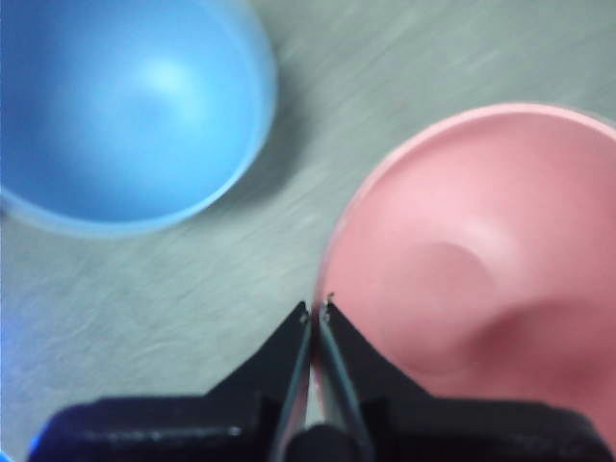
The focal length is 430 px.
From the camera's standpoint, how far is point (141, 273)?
260 millimetres

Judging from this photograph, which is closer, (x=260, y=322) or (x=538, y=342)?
(x=538, y=342)

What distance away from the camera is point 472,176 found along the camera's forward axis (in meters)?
0.164

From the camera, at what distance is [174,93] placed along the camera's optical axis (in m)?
0.268

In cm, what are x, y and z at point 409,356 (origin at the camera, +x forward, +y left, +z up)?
(17.3, -3.7, -5.0)

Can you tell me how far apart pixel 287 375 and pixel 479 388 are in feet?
0.370

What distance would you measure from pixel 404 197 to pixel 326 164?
13.5cm

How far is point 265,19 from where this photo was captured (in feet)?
0.987

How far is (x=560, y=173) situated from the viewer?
0.154 m

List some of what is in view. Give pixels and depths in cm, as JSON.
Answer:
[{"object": "red bowl", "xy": [480, 260], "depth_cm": 18.1}]

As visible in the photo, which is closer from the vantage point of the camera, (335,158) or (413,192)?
(413,192)

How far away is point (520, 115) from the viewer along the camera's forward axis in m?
0.136

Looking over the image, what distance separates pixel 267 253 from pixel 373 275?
119 mm

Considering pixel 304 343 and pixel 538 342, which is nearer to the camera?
pixel 304 343

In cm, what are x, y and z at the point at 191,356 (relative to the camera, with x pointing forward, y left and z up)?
(25.9, 7.4, -7.5)

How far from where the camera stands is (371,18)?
32.0 centimetres

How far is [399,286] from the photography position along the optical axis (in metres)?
0.176

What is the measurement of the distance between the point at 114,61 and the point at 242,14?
9.2cm
